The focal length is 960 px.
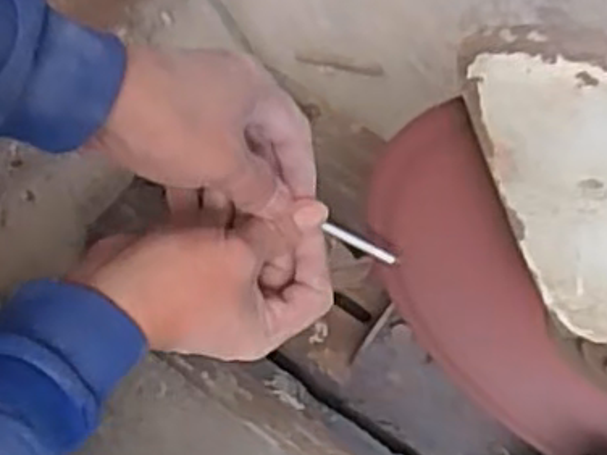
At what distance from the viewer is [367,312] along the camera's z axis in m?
0.80

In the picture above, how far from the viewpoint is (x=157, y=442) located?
796 millimetres

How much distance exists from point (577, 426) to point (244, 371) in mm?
288

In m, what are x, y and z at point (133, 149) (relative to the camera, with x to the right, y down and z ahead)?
(-0.075, -0.034, 0.419)

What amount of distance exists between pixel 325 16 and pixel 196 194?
55.3 centimetres

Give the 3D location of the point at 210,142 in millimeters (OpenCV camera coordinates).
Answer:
(-41, -37, 425)

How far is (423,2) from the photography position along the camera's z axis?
1069mm

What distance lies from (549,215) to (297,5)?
2.263 ft

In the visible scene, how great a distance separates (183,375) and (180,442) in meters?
0.06

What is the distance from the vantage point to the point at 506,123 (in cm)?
38.4

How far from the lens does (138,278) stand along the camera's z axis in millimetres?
450

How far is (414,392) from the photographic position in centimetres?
76.2

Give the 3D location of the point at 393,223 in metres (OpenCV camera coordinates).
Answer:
(0.049, -0.002, 0.542)

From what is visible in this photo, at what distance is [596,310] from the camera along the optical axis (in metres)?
0.41

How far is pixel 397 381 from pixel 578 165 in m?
0.42

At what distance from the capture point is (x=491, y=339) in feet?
1.83

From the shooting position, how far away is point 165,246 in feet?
1.49
